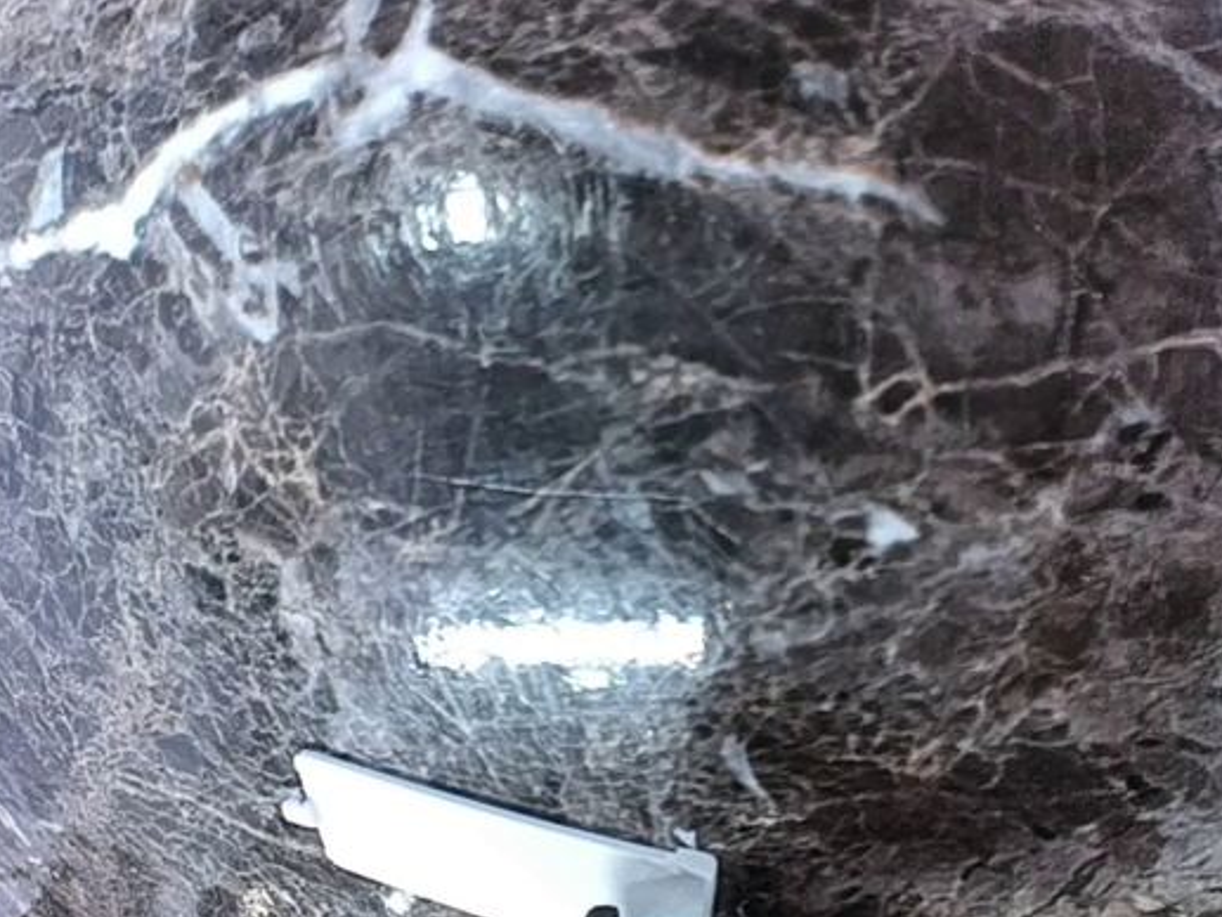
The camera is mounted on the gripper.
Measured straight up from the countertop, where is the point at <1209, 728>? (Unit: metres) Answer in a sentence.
It's 0.000 m up.
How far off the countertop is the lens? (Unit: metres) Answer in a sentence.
The camera is at 0.063 m.
